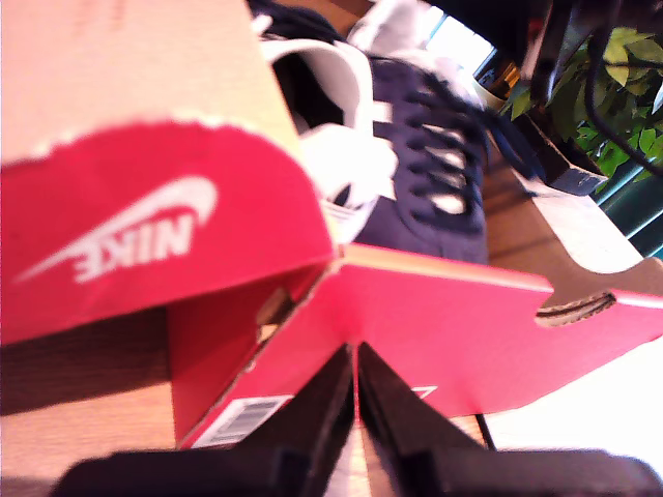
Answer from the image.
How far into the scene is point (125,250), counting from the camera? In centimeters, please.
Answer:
Roughly 7.6 cm from the viewpoint.
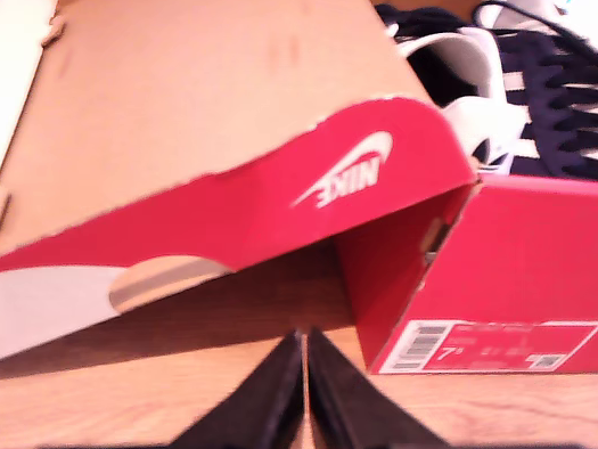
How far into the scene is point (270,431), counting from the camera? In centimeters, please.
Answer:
Roughly 8.3 cm from the viewpoint.
